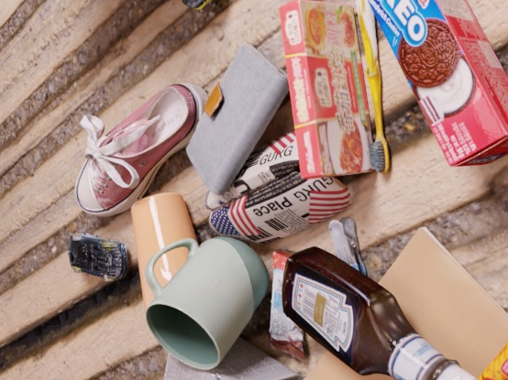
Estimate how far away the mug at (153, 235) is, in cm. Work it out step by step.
Edges: (138, 200), (151, 300)
True span ≈ 10.9 cm
Span in pixels = √((151 − 138)² + (300 − 200)²) = 101 px
Focal length ≈ 840 px
Distance from the camera = focal length × true span ÷ span in pixels = 840 × 10.9 ÷ 101 = 90.7 cm
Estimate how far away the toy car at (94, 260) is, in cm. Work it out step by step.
Edges: (68, 250), (128, 264)
True span ≈ 7.6 cm
Span in pixels = √((128 − 68)² + (264 − 250)²) = 62 px
Distance from the camera = focal length × true span ÷ span in pixels = 840 × 7.6 ÷ 62 = 103.0 cm
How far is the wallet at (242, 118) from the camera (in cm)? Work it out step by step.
Edges: (269, 61), (200, 177)
True span ≈ 13.2 cm
Span in pixels = √((269 − 200)² + (177 − 61)²) = 135 px
Distance from the camera = focal length × true span ÷ span in pixels = 840 × 13.2 ÷ 135 = 82.1 cm
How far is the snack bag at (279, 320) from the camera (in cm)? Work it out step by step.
Edges: (280, 249), (290, 356)
True span ≈ 10.3 cm
Span in pixels = √((290 − 280)² + (356 − 249)²) = 107 px
Distance from the camera = focal length × true span ÷ span in pixels = 840 × 10.3 ÷ 107 = 80.9 cm
